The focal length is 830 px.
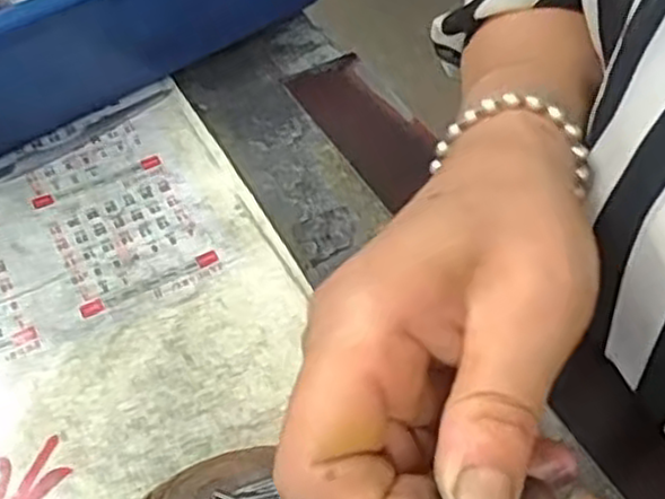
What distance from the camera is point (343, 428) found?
183 mm

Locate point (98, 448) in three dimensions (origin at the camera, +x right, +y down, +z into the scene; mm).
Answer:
(-89, 76, 322)

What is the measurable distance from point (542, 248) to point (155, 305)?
0.210 m

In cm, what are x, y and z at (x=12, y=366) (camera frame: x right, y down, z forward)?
(-13.0, 4.8, 34.5)

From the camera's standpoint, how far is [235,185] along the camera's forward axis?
1.311 feet

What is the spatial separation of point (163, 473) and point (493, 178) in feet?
0.580

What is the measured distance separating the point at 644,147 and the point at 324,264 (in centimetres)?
17.7

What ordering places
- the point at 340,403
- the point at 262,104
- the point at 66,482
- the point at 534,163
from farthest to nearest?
the point at 262,104
the point at 66,482
the point at 534,163
the point at 340,403

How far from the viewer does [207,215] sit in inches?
15.47

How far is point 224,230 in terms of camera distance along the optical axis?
0.385 metres

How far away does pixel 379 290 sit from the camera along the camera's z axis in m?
0.192

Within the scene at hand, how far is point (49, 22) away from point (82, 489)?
20.5cm

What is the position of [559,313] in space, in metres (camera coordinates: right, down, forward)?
(0.054, 0.015, 0.193)

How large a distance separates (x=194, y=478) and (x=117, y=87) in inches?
8.87

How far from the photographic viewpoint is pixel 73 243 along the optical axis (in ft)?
1.268

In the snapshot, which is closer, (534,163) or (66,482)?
(534,163)

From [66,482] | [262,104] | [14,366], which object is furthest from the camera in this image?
[262,104]

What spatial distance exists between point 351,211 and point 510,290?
20.8cm

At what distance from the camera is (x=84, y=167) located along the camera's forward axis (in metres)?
0.416

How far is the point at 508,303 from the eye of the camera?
0.195 m

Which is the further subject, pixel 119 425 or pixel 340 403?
pixel 119 425

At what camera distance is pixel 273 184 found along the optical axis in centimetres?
41.0
